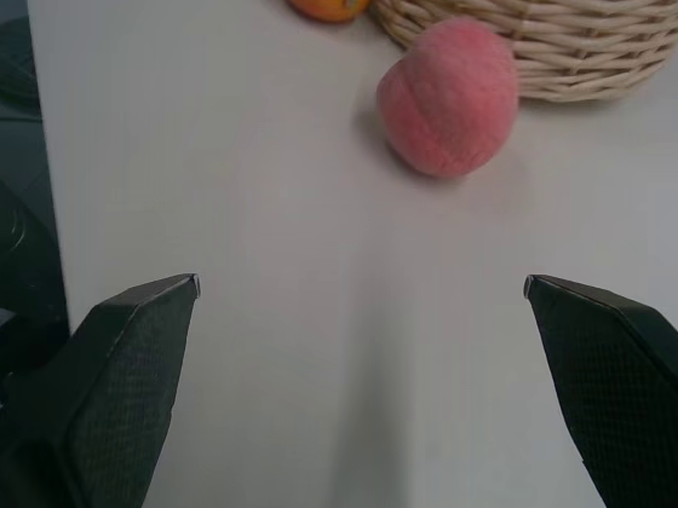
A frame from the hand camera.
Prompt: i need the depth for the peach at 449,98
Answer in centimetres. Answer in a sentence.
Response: Seen from the camera, the peach at 449,98 lies at a depth of 19.2 centimetres.

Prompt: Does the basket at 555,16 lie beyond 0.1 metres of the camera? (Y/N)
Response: Y

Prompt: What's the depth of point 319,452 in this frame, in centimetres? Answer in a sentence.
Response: The estimated depth of point 319,452 from the camera is 14.3 centimetres.

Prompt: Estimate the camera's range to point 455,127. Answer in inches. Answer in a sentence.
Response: Seen from the camera, point 455,127 lies at a depth of 7.7 inches.

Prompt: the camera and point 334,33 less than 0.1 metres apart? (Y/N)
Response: N

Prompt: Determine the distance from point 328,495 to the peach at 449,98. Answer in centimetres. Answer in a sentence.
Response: The segment joining point 328,495 and the peach at 449,98 has a length of 15.0 centimetres.

